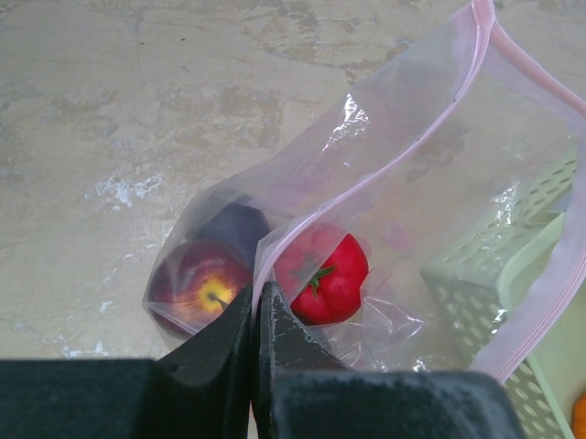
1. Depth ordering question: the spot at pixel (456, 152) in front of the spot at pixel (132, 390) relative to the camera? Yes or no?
No
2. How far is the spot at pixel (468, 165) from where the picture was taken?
45.7 cm
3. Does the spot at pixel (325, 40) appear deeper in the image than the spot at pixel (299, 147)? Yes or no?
Yes
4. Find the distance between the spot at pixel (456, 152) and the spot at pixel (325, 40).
21.2 cm
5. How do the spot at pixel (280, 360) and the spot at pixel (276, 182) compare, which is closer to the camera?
The spot at pixel (280, 360)
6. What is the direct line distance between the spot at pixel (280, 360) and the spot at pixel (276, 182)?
34.1 cm
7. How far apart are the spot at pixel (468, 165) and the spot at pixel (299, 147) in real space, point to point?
19.7 cm
